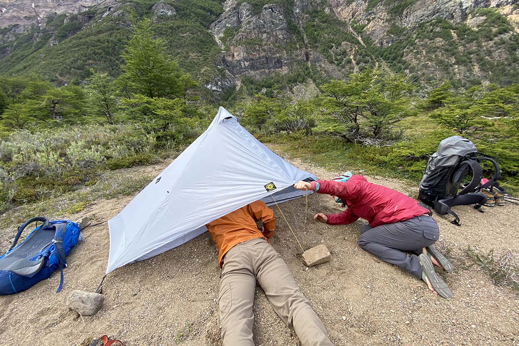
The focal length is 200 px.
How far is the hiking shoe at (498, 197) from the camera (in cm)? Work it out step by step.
Opposite edges: (499, 187), (499, 205)
Physical span across the line of sight: about 39.1 cm
Span in pixels = 205 - 187 = 18 px
Depth = focal length * physical span / span in pixels = 200 * 39.1 / 18 = 434.4 cm
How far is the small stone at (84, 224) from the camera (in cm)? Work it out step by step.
Opposite edges: (78, 226), (89, 218)
Physical span across the line of sight: about 27.0 cm
Span in pixels = sqrt((89 - 78)^2 + (226 - 218)^2) = 14 px
Depth = focal length * physical span / span in pixels = 200 * 27.0 / 14 = 385.7 cm
